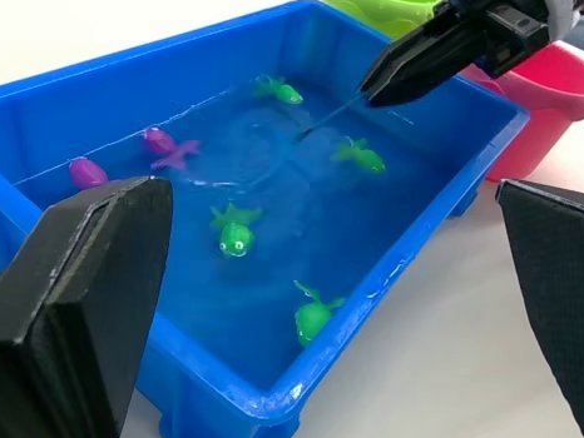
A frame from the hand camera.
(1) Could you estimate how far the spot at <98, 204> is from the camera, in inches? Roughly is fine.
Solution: 3 inches.
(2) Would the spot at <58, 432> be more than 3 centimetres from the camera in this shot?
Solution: Yes.
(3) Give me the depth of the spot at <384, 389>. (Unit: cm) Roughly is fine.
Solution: 24 centimetres.
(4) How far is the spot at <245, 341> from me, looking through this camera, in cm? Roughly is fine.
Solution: 24 centimetres.
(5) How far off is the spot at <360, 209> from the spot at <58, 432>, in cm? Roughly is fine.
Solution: 26 centimetres.
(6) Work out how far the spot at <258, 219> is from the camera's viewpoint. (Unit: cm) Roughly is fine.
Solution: 29 centimetres.
